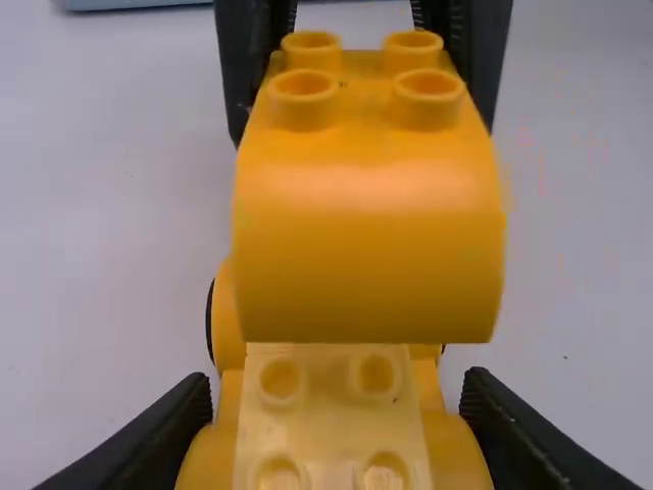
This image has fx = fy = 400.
I need to line up with the curved yellow brick at (362,235). How far sideways (cm)? -> My estimate is 0.3cm to the right.
Up or down, going by the wrist camera, to point the end effector at the curved yellow brick at (362,235)? -> Should be up.
